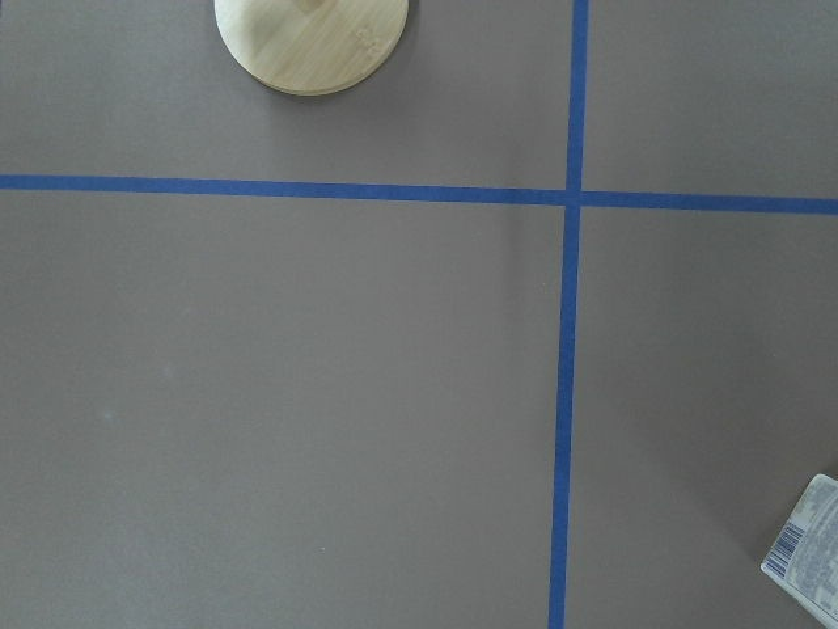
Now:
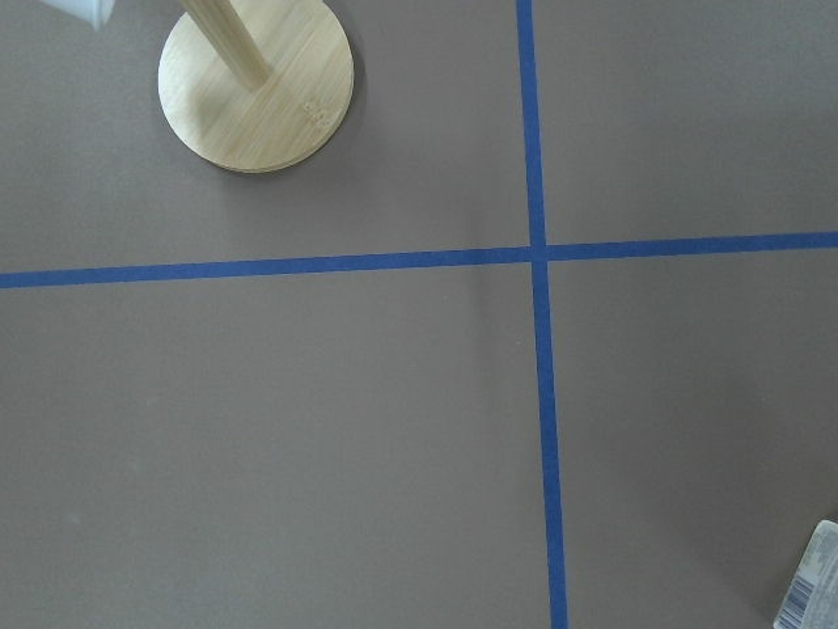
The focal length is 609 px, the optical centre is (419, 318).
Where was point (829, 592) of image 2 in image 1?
[818, 537]
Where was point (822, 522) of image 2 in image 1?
[818, 475]
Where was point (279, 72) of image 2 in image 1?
out of view
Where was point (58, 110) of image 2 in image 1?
[112, 18]
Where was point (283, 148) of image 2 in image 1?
[333, 73]
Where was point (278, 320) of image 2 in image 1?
[315, 242]
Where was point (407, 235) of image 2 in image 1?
[447, 169]
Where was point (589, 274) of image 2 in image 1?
[621, 222]
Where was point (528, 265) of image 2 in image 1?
[561, 208]
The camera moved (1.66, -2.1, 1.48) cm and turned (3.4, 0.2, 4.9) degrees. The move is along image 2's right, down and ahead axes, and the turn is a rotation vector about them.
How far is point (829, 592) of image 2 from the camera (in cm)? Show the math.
Same point in image 1: (818, 537)
Lens distortion: small
Without the rotation = (818, 537) rotated by (-3.4, -0.2, -4.9) degrees = (843, 542)
Parallax in y = 542 - 592 = -50 px
Pixels from centre = 542 - 318 = 224 px
Depth = (focal length × move down - pixels from centre × move ahead) / parallax = (609 × (-2.1) - 224 × 1.48) / (-50) = (-1278.9 - 331.52) / (-50) = -1610.42 / (-50) = 32.2 cm
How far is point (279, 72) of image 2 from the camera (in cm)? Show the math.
Same point in image 1: out of view, so can't triangulate
Estimated depth ≈ 38.5 cm
